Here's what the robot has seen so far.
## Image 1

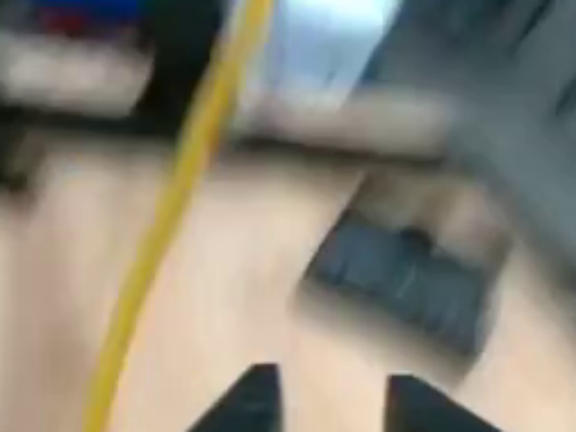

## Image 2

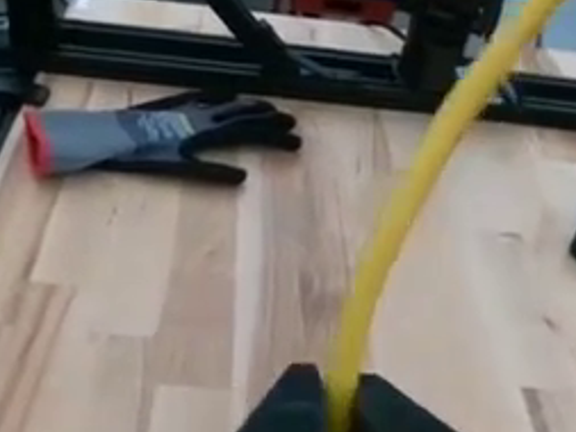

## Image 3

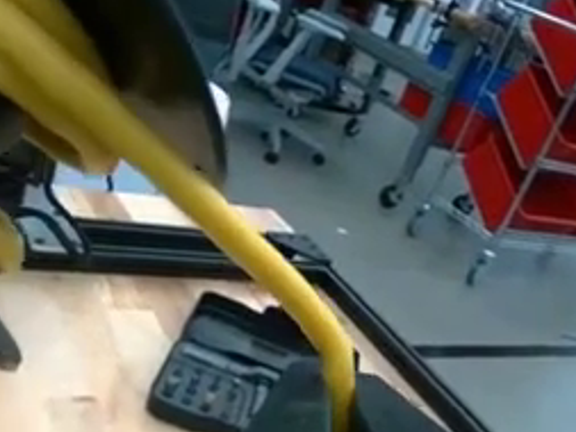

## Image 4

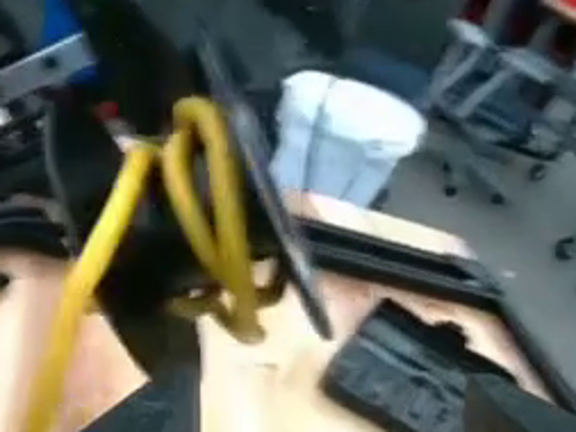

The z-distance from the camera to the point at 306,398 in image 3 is 9.2 centimeters.
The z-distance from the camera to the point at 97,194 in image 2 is 53.7 centimeters.
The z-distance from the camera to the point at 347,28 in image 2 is 82.9 centimeters.
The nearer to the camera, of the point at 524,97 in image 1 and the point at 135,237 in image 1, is the point at 135,237 in image 1.
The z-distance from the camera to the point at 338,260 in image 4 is 77.4 centimeters.
